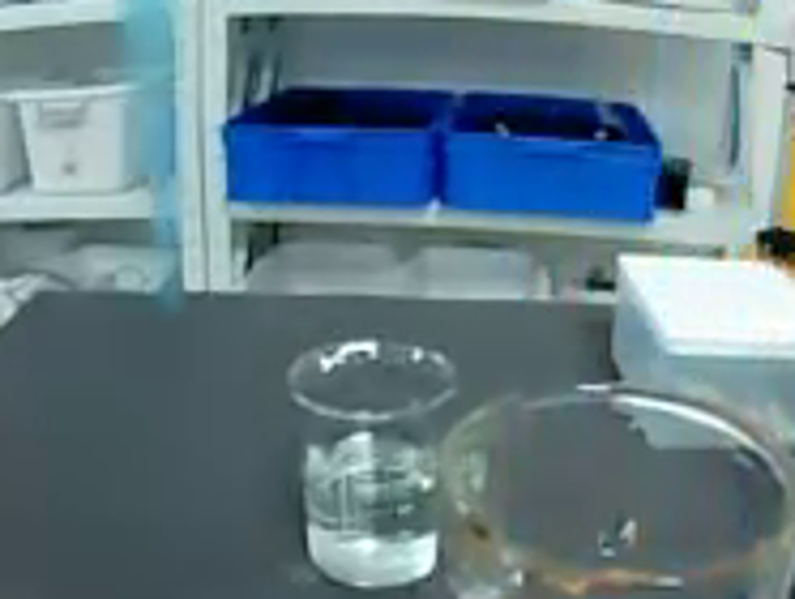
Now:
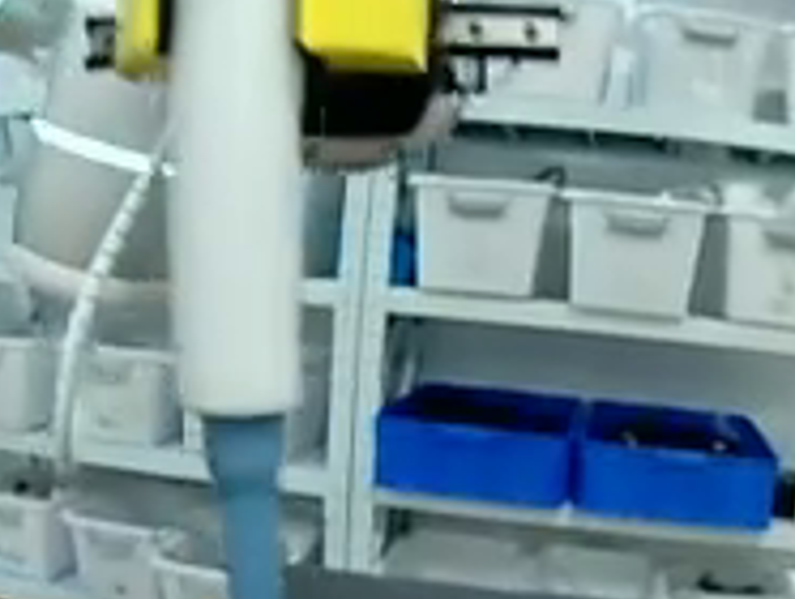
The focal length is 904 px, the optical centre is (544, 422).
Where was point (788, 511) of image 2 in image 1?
[675, 202]
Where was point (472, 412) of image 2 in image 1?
[331, 113]
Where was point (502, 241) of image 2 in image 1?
out of view
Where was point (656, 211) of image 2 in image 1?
out of view
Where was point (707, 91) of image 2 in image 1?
out of view
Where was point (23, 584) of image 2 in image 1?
out of view
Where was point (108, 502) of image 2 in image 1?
out of view
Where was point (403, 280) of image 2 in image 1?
out of view
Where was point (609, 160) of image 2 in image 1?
out of view
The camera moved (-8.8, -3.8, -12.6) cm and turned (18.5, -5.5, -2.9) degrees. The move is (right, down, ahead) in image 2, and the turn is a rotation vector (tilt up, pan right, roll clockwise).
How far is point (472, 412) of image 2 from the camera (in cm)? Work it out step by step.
Same point in image 1: (331, 113)
Lens distortion: too large to triangulate
Estimated depth ≈ 231.1 cm
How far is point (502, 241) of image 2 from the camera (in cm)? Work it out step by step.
Same point in image 1: out of view, so can't triangulate
Estimated depth ≈ 180.9 cm
